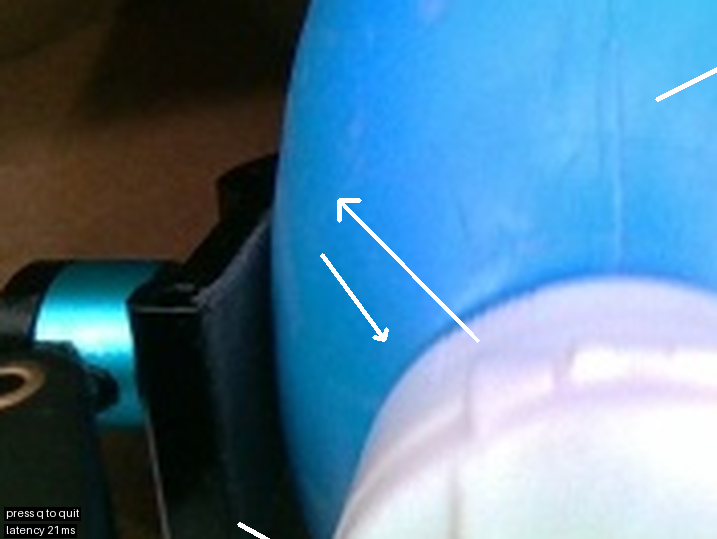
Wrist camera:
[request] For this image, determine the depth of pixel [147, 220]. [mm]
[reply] 131 mm
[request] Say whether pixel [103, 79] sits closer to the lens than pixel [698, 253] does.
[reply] no
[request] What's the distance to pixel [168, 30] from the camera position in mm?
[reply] 188 mm
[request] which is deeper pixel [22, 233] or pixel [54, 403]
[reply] pixel [22, 233]
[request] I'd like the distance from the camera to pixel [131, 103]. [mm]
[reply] 153 mm
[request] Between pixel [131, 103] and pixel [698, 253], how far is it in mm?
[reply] 115 mm
